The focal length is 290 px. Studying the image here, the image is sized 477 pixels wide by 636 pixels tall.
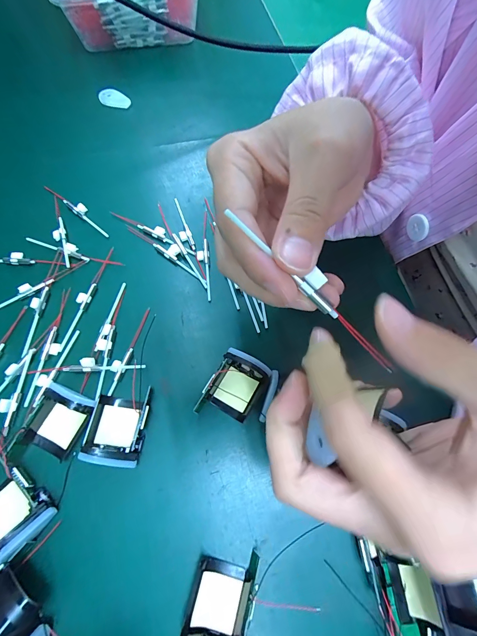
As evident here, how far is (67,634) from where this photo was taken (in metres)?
0.167

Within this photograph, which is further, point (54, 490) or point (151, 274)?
point (151, 274)

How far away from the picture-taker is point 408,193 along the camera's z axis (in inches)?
6.54

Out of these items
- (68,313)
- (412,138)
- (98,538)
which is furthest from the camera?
(68,313)

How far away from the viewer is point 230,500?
0.635ft

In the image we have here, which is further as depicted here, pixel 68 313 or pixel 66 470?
pixel 68 313

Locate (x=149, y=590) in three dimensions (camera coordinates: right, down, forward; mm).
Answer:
(-54, 167, 180)

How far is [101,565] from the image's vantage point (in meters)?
0.182

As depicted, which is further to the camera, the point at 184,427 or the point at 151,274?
the point at 151,274

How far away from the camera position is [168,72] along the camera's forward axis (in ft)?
1.186

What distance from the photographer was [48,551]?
180 millimetres

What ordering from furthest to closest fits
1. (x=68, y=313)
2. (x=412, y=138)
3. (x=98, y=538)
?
(x=68, y=313) > (x=98, y=538) > (x=412, y=138)

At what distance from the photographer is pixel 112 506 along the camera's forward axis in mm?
192

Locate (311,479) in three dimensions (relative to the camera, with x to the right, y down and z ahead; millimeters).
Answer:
(28, 63, 114)

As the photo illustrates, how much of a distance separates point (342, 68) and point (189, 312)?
179mm

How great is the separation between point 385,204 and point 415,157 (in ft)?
0.088

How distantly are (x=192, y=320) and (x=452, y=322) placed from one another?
225 mm

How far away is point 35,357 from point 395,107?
0.279 metres

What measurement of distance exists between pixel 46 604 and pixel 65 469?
7.1 centimetres

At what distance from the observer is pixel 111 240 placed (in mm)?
264

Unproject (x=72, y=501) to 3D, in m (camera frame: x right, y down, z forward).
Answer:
(-0.107, 0.118, 0.189)

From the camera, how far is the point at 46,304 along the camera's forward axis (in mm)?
239

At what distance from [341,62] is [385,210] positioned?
0.256ft
